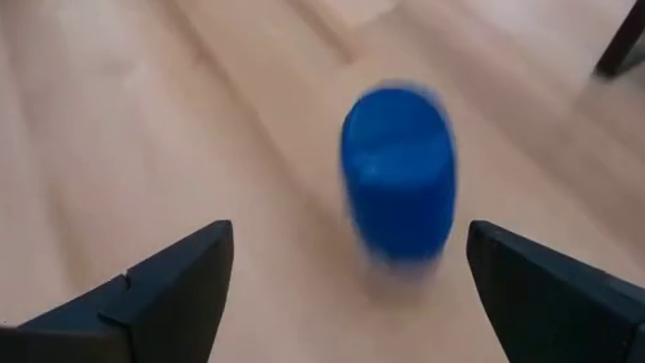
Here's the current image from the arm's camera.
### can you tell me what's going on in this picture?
a blurry, rounded blue object sits on a pale wooden-looking surface, with two dark gripper fingers reaching in from the bottom and a bit of something dark at the top right.

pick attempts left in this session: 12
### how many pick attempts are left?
12 pick attempts

### Can you tell if the spot at (397,188) is more than 0.3 m away from the camera?
No.

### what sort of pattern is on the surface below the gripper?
light wood grain with plank lines

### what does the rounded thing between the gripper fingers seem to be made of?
it looks like smooth, slightly shiny plastic.

### Which is closer to the camera if you compare the spot at (291,99) and the spot at (113,22)?
In the comparison between the spot at (291,99) and the spot at (113,22), the closer to the camera is the spot at (291,99).

